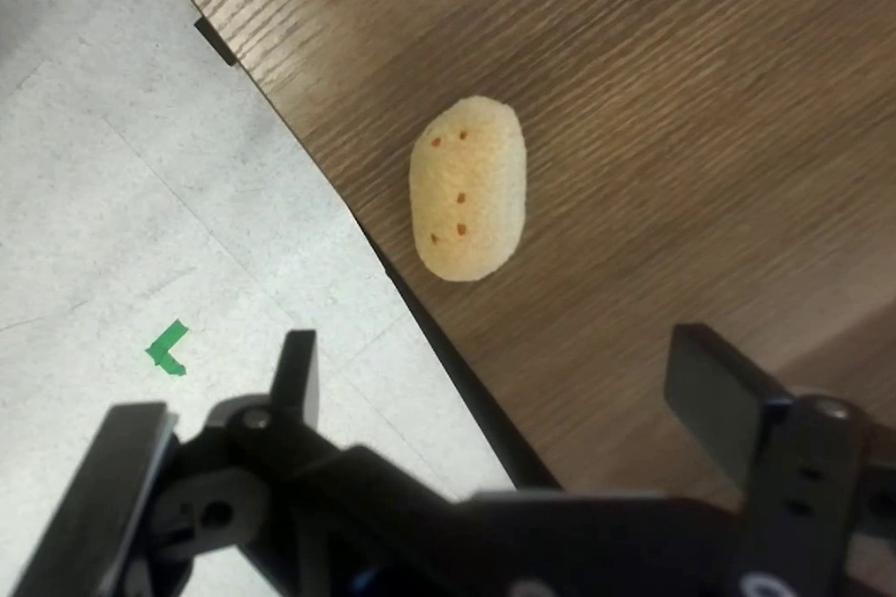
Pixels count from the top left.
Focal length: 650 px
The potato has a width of 3.8 centimeters.
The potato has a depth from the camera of 20.2 centimeters.
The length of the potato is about 6.0 centimeters.
